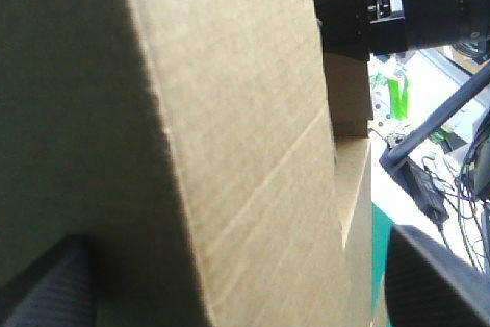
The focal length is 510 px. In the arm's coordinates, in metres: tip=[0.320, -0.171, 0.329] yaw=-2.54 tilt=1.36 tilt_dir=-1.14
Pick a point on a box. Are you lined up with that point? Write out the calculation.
Box: at (217, 117)
Spot straight below the gripper: (235, 273)
Error right in the picture ≈ -0.021 m
Error up in the picture ≈ 0.021 m
Picture right, in the arm's axes = (cos(yaw), sin(yaw)) = (cos(-2.54), sin(-2.54)) = (-0.824, -0.566)
Picture up, in the arm's axes = (-sin(yaw), cos(yaw)) = (0.566, -0.824)
Move = error right * picture right + error up * picture up = -0.021 * (-0.824, -0.566) + 0.021 * (0.566, -0.824) = (0.029, -0.005) m
Target = tip + move = (0.320, -0.171) + (0.029, -0.005) = (0.349, -0.176) m
Distance to move = sqrt(0.029^2 + (-0.005)^2) = 0.029 m
Lined up (within 0.02 m)? 0.029 >= 0.02, so no
